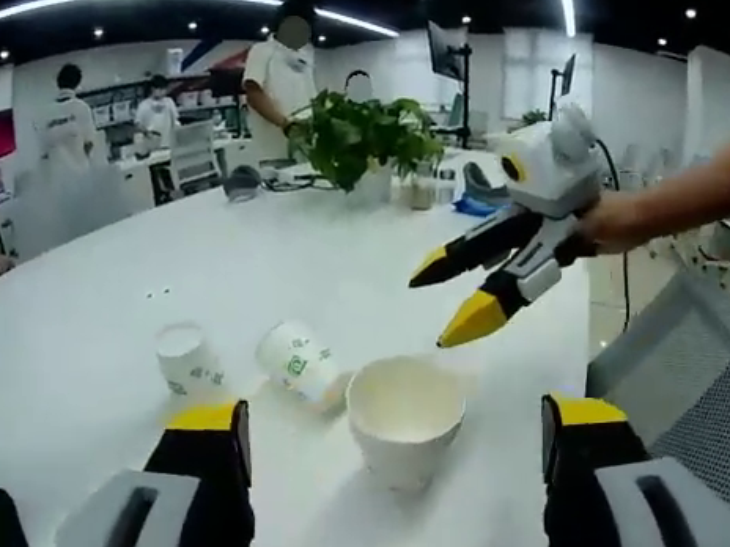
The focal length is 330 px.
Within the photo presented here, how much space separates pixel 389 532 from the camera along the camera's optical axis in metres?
0.195

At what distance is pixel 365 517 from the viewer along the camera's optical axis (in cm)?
20.7

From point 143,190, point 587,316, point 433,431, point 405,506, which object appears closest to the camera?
point 433,431

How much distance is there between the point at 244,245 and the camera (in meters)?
0.666

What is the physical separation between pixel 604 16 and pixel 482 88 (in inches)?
102.02

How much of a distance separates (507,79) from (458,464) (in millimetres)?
5953

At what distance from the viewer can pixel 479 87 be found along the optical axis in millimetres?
4851

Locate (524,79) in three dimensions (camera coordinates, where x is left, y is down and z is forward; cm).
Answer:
(-262.1, -321.3, 438.0)

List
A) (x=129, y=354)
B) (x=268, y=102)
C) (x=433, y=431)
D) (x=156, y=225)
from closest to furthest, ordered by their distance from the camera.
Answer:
1. (x=433, y=431)
2. (x=129, y=354)
3. (x=156, y=225)
4. (x=268, y=102)

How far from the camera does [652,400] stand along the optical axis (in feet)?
0.693

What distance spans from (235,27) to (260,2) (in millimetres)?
1658

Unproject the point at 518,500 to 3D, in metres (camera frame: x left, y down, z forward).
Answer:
(-0.117, 0.188, 0.202)

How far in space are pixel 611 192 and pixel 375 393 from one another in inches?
9.68

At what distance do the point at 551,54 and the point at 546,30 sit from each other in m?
0.452

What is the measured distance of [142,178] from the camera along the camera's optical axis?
220.9 cm

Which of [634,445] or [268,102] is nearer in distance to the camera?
[634,445]

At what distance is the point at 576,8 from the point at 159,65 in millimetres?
6437

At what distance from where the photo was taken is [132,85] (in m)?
3.397

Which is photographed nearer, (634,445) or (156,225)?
(634,445)

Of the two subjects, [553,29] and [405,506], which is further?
[553,29]

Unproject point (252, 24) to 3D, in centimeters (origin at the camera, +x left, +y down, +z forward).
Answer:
(210.3, -427.4, 438.1)

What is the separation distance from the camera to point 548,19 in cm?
356.4

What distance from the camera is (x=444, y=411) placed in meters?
0.190
